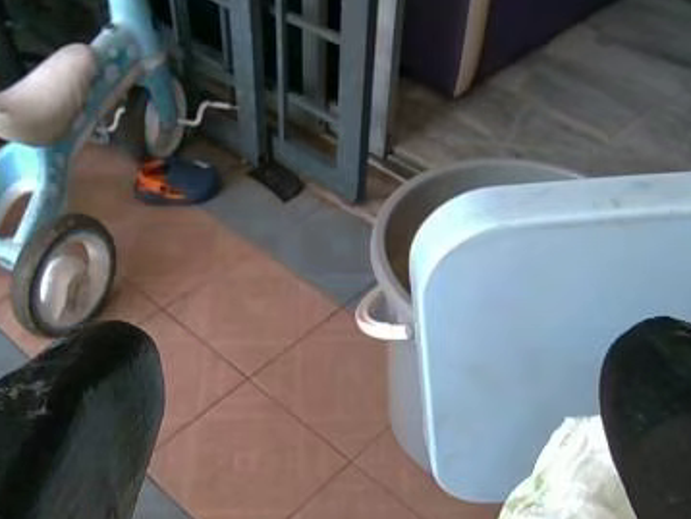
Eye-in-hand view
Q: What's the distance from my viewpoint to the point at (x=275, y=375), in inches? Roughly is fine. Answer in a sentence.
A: Measured from the camera, the point at (x=275, y=375) is 40 inches away.
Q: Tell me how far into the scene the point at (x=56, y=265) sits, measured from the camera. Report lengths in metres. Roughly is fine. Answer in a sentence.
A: The point at (x=56, y=265) has a depth from the camera of 1.00 metres.
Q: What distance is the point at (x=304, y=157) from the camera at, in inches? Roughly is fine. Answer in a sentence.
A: The range from the camera to the point at (x=304, y=157) is 50 inches.
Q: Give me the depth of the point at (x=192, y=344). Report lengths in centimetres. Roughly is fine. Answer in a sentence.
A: From where the picture was taken, the point at (x=192, y=344) is about 106 centimetres away.
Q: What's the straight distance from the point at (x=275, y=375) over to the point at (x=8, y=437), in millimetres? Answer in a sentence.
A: A straight line from the point at (x=275, y=375) to the point at (x=8, y=437) would be 975 millimetres long.
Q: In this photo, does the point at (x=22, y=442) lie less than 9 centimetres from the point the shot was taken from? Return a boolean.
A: True
